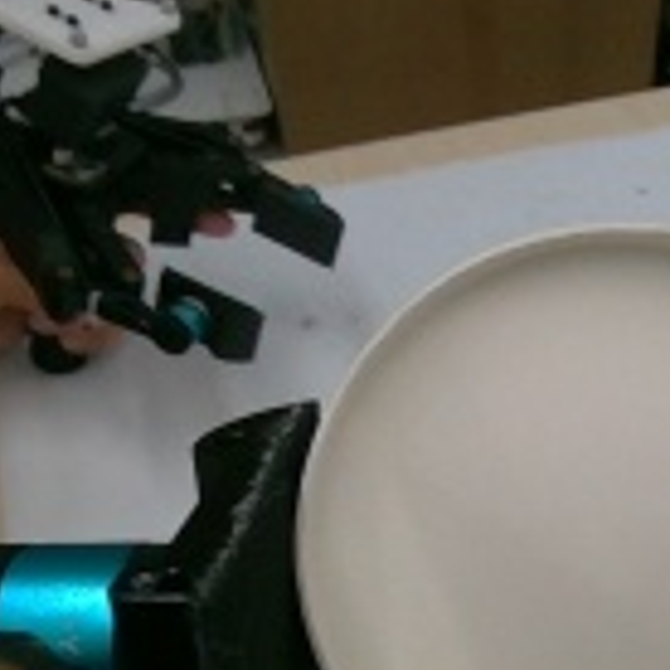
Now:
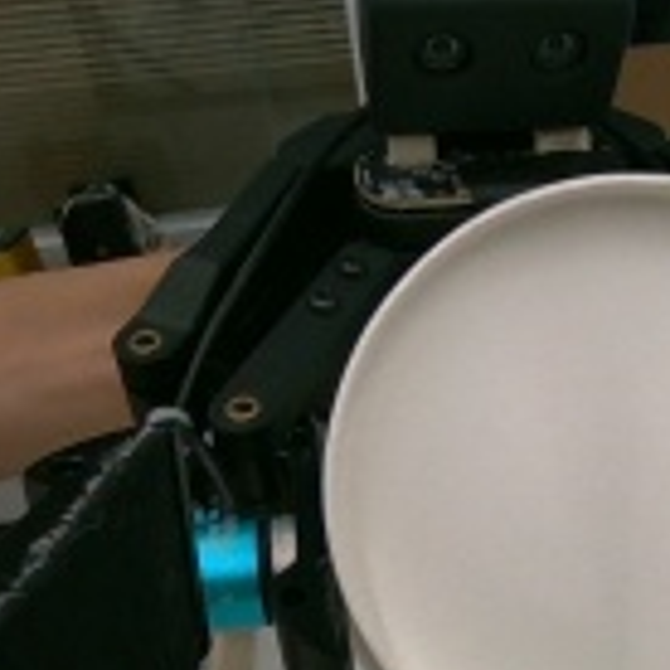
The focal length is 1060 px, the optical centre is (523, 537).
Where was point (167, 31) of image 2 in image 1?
out of view
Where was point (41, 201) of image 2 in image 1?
out of view
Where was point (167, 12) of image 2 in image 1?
out of view
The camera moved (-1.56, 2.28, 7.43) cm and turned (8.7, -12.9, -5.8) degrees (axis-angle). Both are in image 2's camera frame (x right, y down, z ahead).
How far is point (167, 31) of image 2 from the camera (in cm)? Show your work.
Same point in image 1: out of view, so can't triangulate
Depth by eye ≈ 234.6 cm
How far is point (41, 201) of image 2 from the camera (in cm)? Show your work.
Same point in image 1: out of view, so can't triangulate
Depth by eye ≈ 248.2 cm
